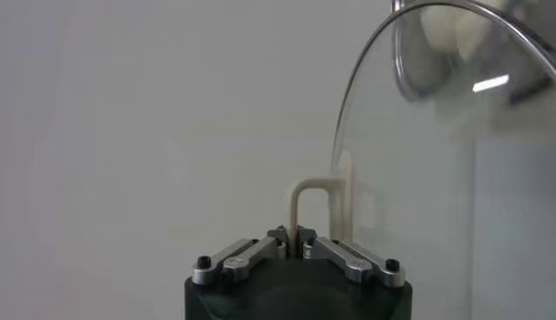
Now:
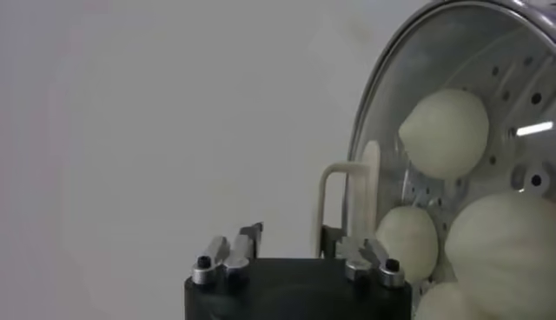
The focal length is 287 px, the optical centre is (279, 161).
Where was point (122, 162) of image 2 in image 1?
[188, 32]
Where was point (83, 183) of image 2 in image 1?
[158, 52]
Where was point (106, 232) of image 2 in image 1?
[179, 92]
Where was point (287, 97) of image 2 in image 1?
out of view
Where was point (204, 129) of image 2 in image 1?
[258, 0]
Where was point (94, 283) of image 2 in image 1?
[172, 134]
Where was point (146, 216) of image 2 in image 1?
[211, 77]
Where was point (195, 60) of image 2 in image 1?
out of view
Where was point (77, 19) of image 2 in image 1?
out of view
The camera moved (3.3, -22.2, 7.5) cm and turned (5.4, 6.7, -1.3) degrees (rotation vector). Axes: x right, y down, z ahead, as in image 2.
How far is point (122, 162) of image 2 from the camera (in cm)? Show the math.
Same point in image 1: (188, 32)
Lens distortion: small
With the camera's turn undone = (188, 32) rotated by (-5.4, -6.7, 1.3) degrees = (156, 56)
Shift in y = 56 - 162 = -106 px
Pixels from centre = 56 - 161 = -105 px
Depth = (focal length · move down - pixels from centre · move ahead) / shift = (287 · (-22.2) - (-105) · 7.5) / (-106) = (-6371.4 - (-787.5)) / (-106) = -5583.9 / (-106) = 52.7 cm
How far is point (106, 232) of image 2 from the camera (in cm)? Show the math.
Same point in image 1: (179, 92)
Lens distortion: small
With the camera's turn undone = (179, 92) rotated by (-5.4, -6.7, 1.3) degrees = (143, 115)
Shift in y = 115 - 232 = -117 px
Pixels from centre = 115 - 161 = -46 px
Depth = (focal length · move down - pixels from centre · move ahead) / shift = (287 · (-22.2) - (-46) · 7.5) / (-117) = (-6371.4 - (-345)) / (-117) = -6026.4 / (-117) = 51.5 cm
